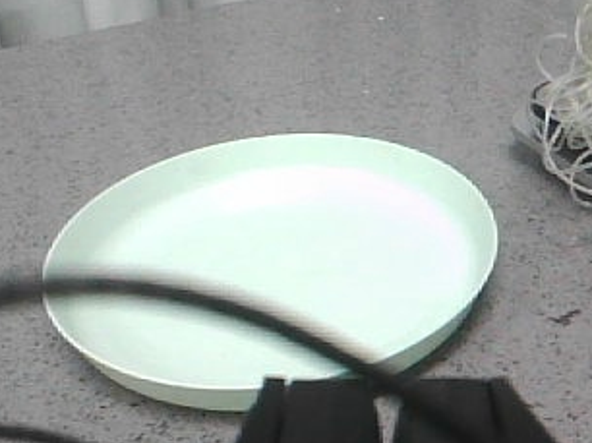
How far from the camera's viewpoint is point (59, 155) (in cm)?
52.6

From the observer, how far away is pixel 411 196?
43.5 cm

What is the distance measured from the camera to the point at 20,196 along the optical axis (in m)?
0.49

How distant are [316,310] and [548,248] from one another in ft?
0.35

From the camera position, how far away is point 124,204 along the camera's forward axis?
44.1cm

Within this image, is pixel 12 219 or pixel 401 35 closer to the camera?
pixel 12 219

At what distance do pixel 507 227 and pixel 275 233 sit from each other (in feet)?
0.34

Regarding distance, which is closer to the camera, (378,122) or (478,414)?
(478,414)

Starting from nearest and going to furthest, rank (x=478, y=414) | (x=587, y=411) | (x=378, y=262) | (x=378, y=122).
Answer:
(x=478, y=414)
(x=587, y=411)
(x=378, y=262)
(x=378, y=122)

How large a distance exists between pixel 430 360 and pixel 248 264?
0.10 m

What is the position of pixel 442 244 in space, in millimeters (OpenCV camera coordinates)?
(63, 10, 405)

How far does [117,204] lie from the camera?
43.8 cm

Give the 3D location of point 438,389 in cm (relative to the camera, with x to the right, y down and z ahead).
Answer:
(1.7, 2.0, 11.0)

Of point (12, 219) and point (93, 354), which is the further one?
point (12, 219)

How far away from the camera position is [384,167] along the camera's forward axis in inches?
17.68

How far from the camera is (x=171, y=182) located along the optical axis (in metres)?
0.46

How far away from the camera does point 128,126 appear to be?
0.55 metres

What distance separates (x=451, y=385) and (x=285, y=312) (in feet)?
0.87

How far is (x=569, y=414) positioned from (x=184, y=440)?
0.13m

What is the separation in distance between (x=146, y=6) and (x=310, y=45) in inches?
5.50

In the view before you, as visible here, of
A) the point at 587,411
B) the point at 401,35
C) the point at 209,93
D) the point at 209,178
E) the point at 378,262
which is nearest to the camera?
the point at 587,411

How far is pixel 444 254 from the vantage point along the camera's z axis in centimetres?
39.9

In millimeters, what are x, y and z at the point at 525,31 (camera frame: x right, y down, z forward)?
(153, -127, 624)
